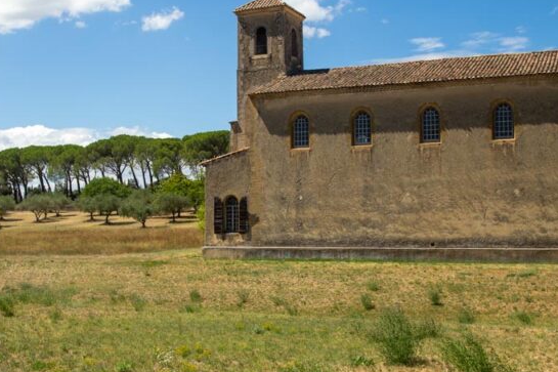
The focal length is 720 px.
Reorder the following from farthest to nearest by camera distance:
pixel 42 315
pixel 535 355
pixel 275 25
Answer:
pixel 275 25 → pixel 42 315 → pixel 535 355

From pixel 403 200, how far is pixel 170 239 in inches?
824

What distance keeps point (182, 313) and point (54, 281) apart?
27.0ft

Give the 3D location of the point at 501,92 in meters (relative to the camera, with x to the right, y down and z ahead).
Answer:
(9.00, -3.80, 30.21)

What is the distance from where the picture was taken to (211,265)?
1133 inches

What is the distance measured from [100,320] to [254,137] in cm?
1834

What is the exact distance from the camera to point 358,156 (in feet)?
105

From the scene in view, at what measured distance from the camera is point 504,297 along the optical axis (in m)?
21.0

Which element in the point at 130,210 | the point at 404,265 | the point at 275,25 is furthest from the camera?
the point at 130,210

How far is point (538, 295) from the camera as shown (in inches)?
829

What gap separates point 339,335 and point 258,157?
19.0 metres

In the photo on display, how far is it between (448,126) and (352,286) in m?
10.9

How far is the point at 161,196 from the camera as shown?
74.0 m

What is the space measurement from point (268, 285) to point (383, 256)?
892 centimetres

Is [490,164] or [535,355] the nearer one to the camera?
[535,355]

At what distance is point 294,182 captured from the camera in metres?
32.6

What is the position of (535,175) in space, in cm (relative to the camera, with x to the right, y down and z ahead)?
(1020, -41, 2970)

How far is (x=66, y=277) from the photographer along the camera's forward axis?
25994 mm

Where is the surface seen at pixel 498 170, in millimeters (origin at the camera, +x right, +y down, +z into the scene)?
(8870, -624, 30166)

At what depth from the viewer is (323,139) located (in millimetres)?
32443

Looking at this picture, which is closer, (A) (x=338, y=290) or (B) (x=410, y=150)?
(A) (x=338, y=290)

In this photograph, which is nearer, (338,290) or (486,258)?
(338,290)

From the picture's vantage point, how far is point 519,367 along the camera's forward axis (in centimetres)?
1174
